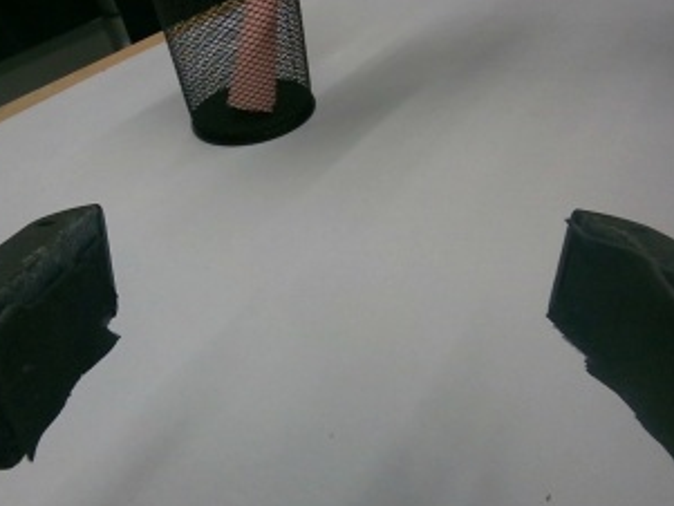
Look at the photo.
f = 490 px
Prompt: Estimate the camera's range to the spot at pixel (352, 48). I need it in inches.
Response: 15.6

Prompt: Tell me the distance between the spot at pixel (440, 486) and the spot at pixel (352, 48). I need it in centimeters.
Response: 34.8

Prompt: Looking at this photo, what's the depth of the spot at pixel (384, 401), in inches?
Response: 6.3

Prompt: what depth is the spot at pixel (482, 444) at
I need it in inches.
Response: 5.7

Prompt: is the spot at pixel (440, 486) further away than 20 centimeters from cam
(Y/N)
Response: N

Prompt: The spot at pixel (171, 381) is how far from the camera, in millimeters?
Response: 171

